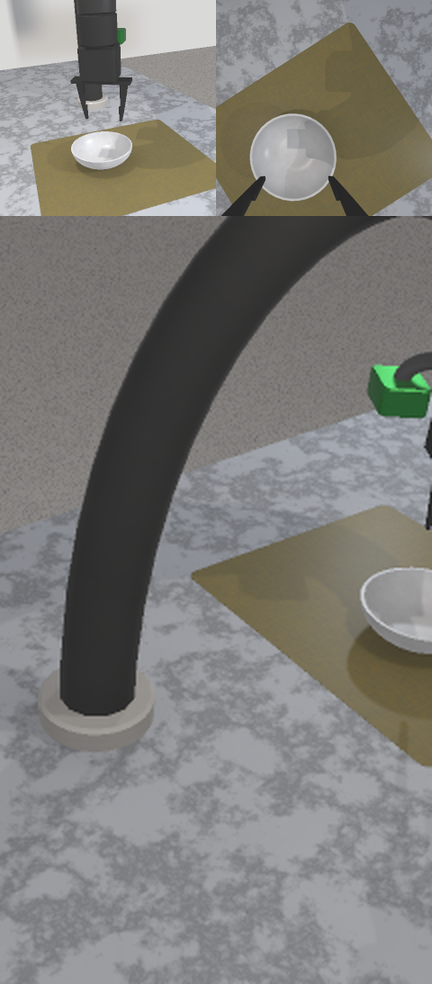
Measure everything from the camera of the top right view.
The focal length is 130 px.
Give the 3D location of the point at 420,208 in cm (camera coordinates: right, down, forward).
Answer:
(14.1, 15.2, 23.1)

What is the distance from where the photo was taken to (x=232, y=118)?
0.187 m

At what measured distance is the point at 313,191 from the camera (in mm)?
174

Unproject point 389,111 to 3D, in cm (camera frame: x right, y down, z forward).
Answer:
(9.6, 0.5, 23.0)

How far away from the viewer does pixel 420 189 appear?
23.2cm

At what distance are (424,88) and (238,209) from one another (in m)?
0.279

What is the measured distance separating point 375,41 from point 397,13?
56mm

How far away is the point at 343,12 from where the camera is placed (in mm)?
226

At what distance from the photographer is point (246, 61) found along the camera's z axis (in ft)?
0.641

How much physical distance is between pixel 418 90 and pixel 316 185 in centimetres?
20.9

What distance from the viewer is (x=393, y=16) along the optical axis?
23.9 cm

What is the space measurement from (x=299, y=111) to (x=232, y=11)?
0.641ft

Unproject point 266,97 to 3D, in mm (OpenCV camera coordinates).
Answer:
(-93, -17, 198)

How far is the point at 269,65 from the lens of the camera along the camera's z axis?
0.201m

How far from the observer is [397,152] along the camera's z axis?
22.9 cm

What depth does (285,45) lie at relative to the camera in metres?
0.207
